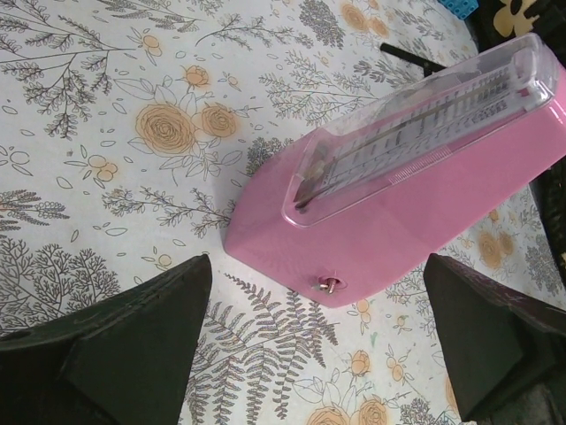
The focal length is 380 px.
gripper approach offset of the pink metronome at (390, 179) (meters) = 0.046
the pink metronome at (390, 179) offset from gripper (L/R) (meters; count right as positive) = 0.032
